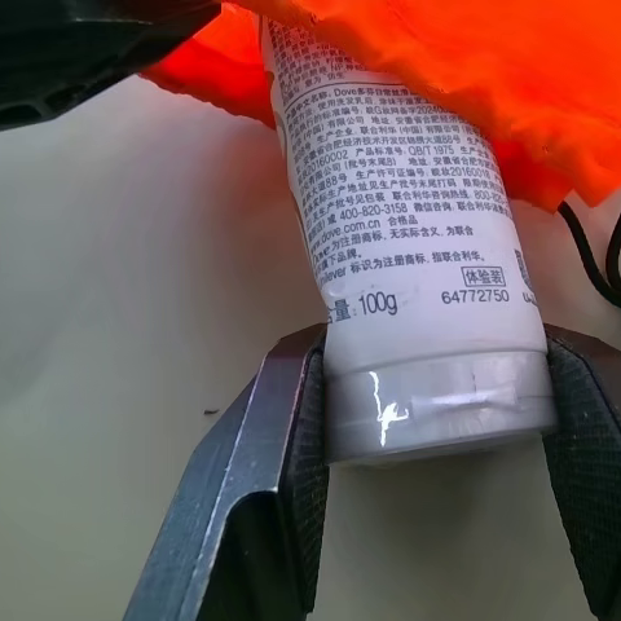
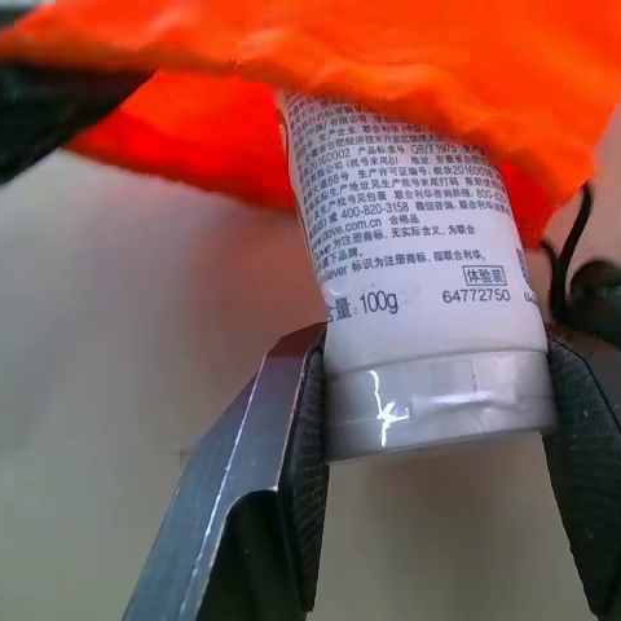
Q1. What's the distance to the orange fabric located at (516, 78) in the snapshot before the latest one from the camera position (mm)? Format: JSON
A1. {"value_mm": 101}

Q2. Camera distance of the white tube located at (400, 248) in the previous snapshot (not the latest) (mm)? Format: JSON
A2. {"value_mm": 80}

